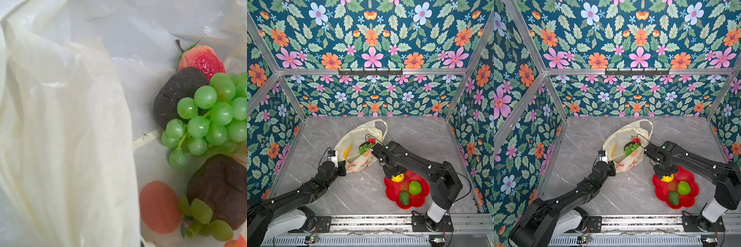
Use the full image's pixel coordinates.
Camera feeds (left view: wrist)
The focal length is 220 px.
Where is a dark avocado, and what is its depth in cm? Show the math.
Pixel: (175, 97)
Opposite edges: (155, 121), (198, 69)
Size in pixels = sqrt((198 - 155)^2 + (121 - 69)^2) = 67 px
True size ≈ 6.7 cm
Distance = focal length * true size / size in pixels = 220 * 6.7 / 67 = 22.0 cm
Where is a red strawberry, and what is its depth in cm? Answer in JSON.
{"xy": [202, 58], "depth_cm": 25.7}
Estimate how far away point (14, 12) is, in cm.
8.0
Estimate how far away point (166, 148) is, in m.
0.23
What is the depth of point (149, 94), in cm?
26.2
